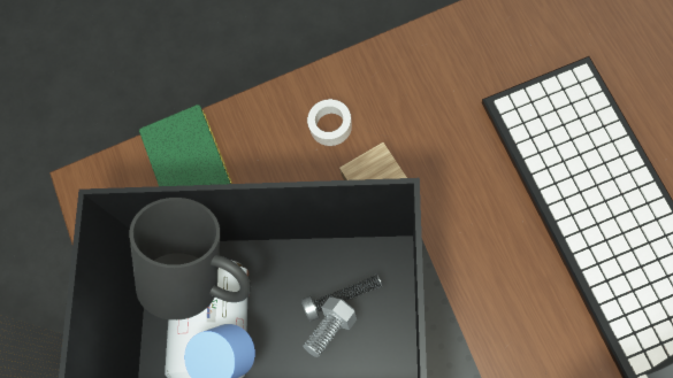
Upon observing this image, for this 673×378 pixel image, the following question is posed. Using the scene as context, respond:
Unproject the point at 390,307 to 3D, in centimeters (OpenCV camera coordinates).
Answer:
(5.6, 12.4, 74.9)

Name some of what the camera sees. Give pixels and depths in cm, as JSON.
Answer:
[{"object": "sponge", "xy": [184, 151], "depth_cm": 80.8}, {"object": "bolt", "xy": [330, 324], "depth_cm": 71.0}, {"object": "keyboard", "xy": [610, 217], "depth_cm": 74.8}]

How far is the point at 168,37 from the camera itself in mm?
1855

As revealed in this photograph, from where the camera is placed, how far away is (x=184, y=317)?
25.93 inches

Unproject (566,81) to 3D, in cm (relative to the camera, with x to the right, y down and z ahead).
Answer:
(25.3, -11.9, 80.0)

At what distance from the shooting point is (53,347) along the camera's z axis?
134.0 cm

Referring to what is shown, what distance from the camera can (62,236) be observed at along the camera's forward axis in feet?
5.590

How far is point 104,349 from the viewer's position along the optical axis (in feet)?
2.195

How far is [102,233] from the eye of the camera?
679 mm

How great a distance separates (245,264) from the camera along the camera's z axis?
2.559ft

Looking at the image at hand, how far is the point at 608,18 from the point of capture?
839mm

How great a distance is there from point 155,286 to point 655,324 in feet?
1.579

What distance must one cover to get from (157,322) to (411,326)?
10.62 inches
